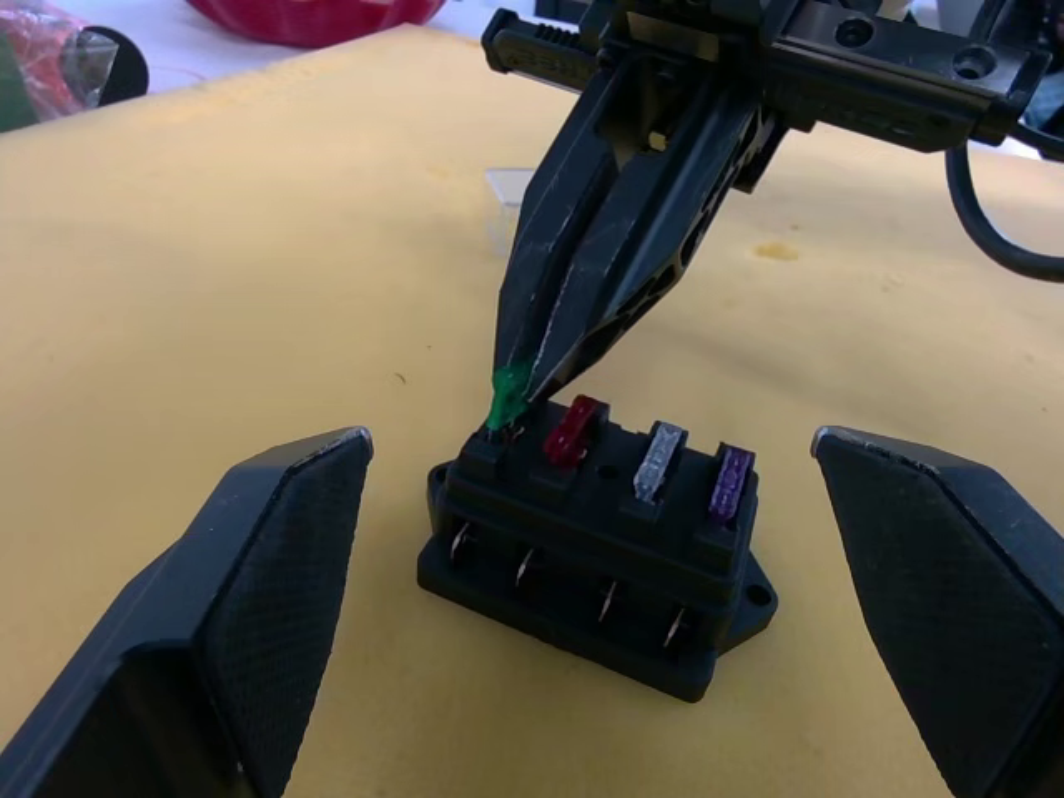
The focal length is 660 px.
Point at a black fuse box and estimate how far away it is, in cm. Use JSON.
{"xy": [649, 586], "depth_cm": 12.5}
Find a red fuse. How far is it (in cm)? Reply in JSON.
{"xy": [567, 441], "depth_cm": 13.1}
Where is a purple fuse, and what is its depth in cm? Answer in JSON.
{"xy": [737, 461], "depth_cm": 13.1}
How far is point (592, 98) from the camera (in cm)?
13.5
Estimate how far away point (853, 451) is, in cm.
9.2
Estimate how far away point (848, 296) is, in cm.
26.8
